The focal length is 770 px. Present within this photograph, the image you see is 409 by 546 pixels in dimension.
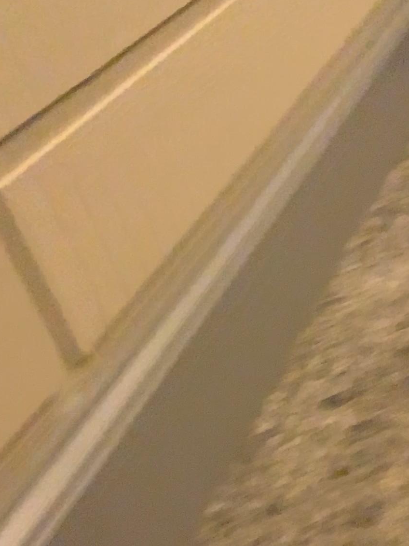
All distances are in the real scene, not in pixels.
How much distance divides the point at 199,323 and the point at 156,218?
17 centimetres

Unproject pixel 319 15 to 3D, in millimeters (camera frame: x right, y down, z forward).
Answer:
(254, -566, 1733)

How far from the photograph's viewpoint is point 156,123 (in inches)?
46.9

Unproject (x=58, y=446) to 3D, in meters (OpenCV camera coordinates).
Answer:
(-0.19, 0.23, 1.01)

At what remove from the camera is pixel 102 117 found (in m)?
1.08

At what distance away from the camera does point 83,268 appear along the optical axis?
1.04m

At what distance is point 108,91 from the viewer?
1104 mm

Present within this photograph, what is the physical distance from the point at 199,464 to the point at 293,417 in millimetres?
232

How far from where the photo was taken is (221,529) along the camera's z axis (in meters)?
1.18

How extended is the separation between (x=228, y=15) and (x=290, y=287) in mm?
501

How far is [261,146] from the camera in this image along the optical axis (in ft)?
4.89

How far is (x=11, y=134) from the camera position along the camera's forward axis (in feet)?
3.26

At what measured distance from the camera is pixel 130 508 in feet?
3.35

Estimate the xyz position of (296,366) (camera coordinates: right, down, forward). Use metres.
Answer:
(0.18, 0.18, 1.46)

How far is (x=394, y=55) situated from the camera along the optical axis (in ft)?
6.86
